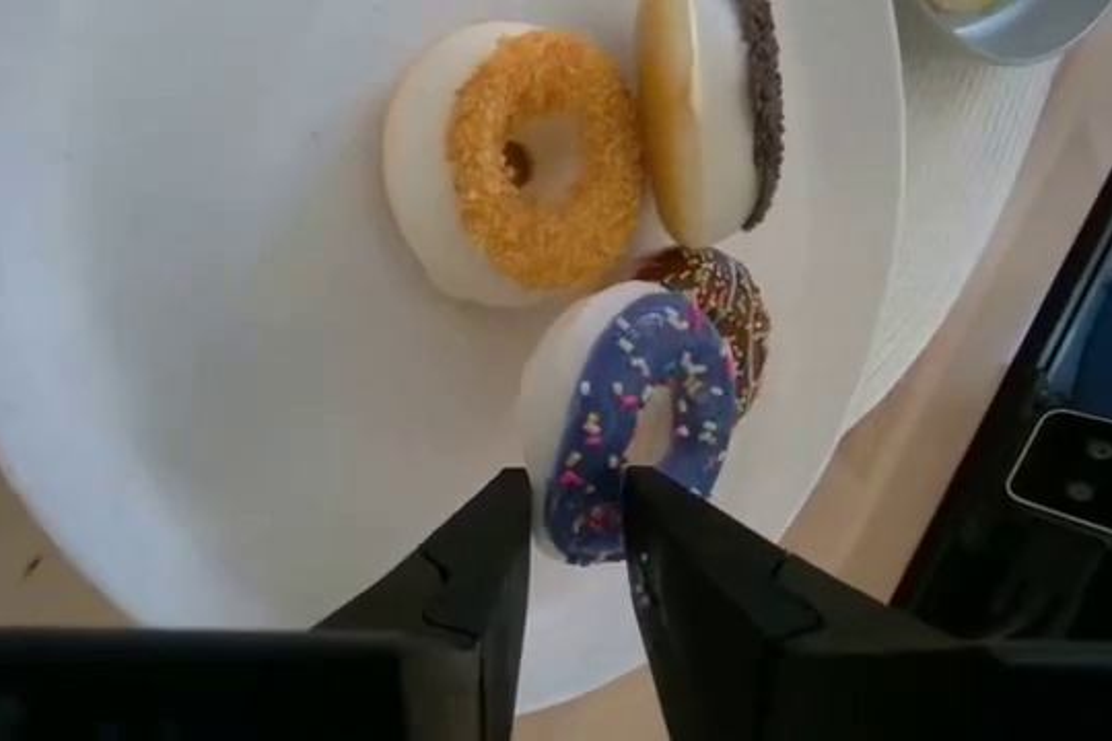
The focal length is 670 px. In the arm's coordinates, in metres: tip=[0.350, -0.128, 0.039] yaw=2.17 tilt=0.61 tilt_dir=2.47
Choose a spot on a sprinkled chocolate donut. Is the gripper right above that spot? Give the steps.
Sprinkled chocolate donut: pixel (705, 274)
Spot straight below the gripper: (461, 449)
Error right in the image ~ 0.050 m
Error up in the image ~ 0.035 m
Image right, in the arm's axes = (cos(yaw), sin(yaw)) = (cos(2.17), sin(2.17)) = (-0.564, 0.826)
Image up, in the arm's axes = (-sin(yaw), cos(yaw)) = (-0.826, -0.564)
Move = error right * image right + error up * image up = 0.050 * (-0.564, 0.826) + 0.035 * (-0.826, -0.564) = (-0.057, 0.022) m
Goal = tip + move = (0.350, -0.128) + (-0.057, 0.022) = (0.293, -0.106) m
Distance to move = sqrt((-0.057)**2 + 0.022**2) = 0.061 m
Lined up (within 0.02 m)? 0.061 >= 0.02, so no
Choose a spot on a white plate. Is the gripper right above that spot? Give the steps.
White plate: pixel (237, 394)
Spot straight below the gripper: (461, 449)
Error right in the image ~ -0.043 m
Error up in the image ~ 0.017 m
Image right, in the arm's axes = (cos(yaw), sin(yaw)) = (cos(2.17), sin(2.17)) = (-0.564, 0.826)
Image up, in the arm's axes = (-sin(yaw), cos(yaw)) = (-0.826, -0.564)
Move = error right * image right + error up * image up = -0.043 * (-0.564, 0.826) + 0.017 * (-0.826, -0.564) = (0.010, -0.045) m
Goal = tip + move = (0.350, -0.128) + (0.010, -0.045) = (0.360, -0.173) m
Distance to move = sqrt(0.010**2 + (-0.045)**2) = 0.046 m
Lined up (within 0.02 m)? 0.046 >= 0.02, so no
